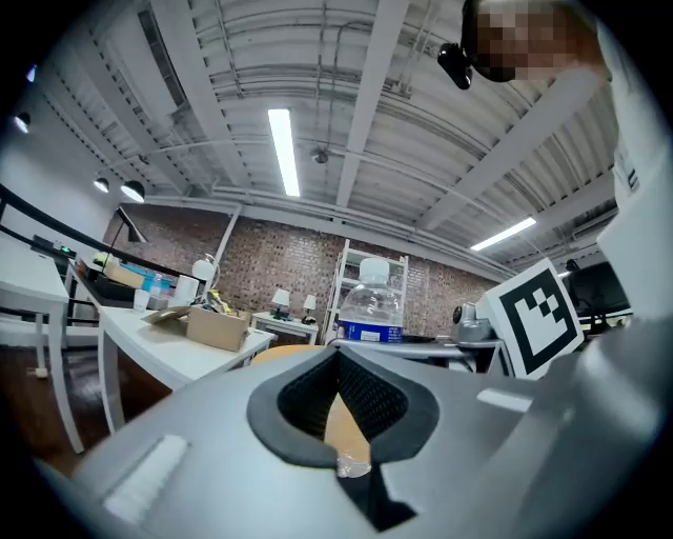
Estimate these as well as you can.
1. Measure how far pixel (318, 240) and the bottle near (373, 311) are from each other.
Around 9.2 ft.
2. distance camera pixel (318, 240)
Around 9.4 ft.
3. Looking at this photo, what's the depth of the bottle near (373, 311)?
Around 0.4 ft.
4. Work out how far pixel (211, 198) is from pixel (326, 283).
Around 9.9 ft.
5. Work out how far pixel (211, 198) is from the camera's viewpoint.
Around 8.9 ft.
